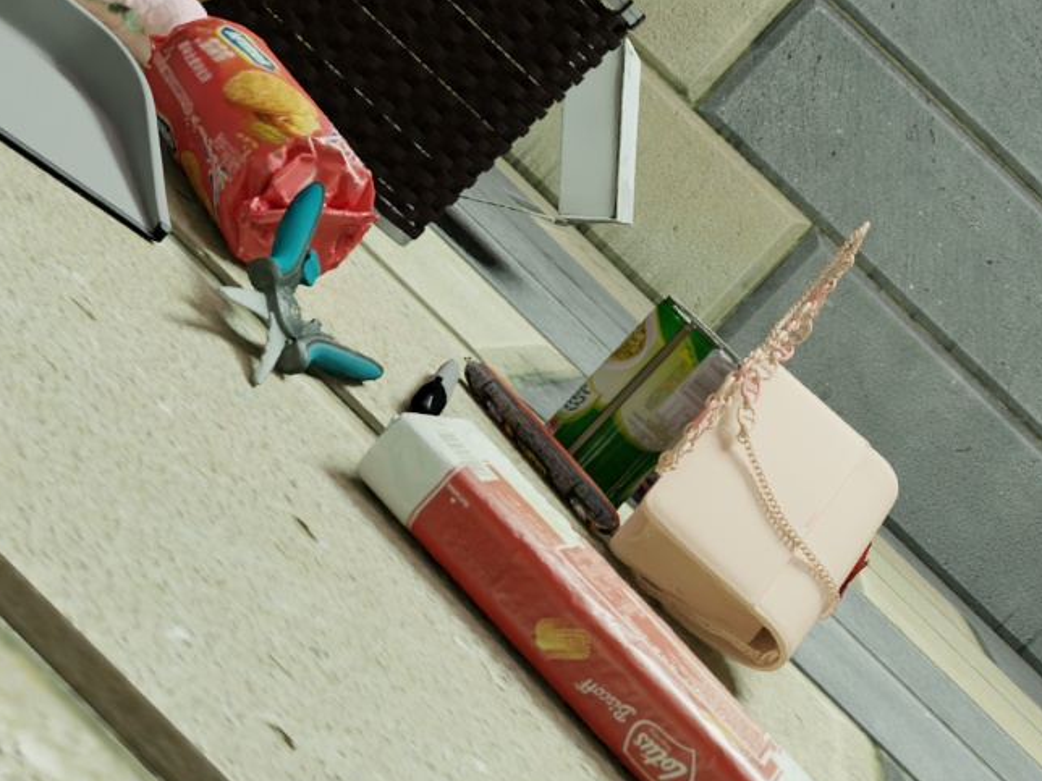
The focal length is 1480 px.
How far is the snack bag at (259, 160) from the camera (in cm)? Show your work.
Endpoints: (171, 32), (339, 266)
Actual size: about 14.3 cm
Size in the image = sqrt((339 - 171)^2 + (266 - 32)^2) = 288 px
Depth = focal length * actual size / size in the image = 1480 * 14.3 / 288 = 73.5 cm
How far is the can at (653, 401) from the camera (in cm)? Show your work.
Endpoints: (716, 334), (589, 477)
Actual size: about 11.2 cm
Size in the image = sqrt((716 - 589)^2 + (477 - 334)^2) = 191 px
Depth = focal length * actual size / size in the image = 1480 * 11.2 / 191 = 86.8 cm
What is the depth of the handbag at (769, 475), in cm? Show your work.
Endpoints: (868, 226), (608, 549)
Actual size: about 21.5 cm
Size in the image = sqrt((868 - 608)^2 + (549 - 226)^2) = 415 px
Depth = focal length * actual size / size in the image = 1480 * 21.5 / 415 = 76.7 cm
